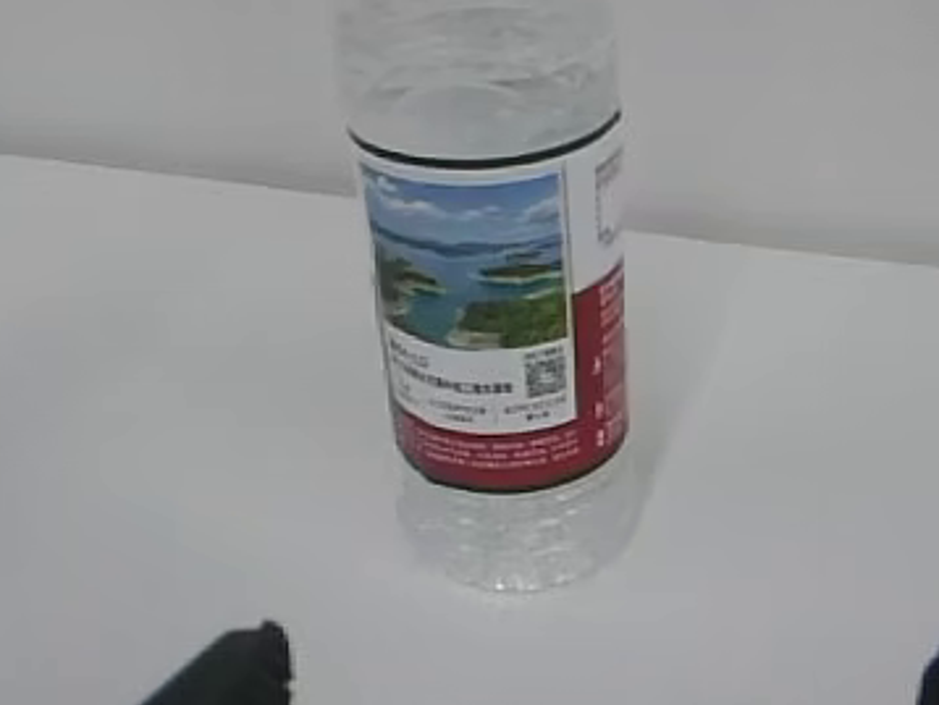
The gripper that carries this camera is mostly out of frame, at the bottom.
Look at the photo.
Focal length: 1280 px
Q: Estimate how far the bottle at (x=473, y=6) sits to the left or right of the gripper tips.
A: 22 mm to the left
Q: The red-and-white label, left of the hand or right of it?
A: left
Q: Still short of the bottle after the jaws advance 110 mm straight ahead?
A: yes
Q: How much more must the gripper move forward for its fingers to be level with the red-and-white label?
A: 175 mm
Q: To aim the TCP right at the bottle, is that up or down in the image?
A: up
